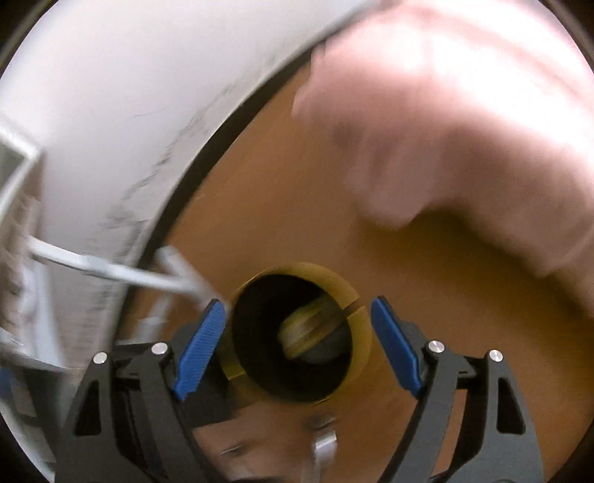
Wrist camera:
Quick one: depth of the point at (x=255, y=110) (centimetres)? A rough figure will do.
88 cm.
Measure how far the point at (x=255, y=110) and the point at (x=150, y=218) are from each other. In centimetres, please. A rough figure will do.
63 cm.
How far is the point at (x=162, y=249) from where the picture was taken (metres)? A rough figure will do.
0.79 m.
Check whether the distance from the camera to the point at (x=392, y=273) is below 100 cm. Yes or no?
Yes.
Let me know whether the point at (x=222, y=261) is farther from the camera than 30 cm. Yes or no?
Yes.
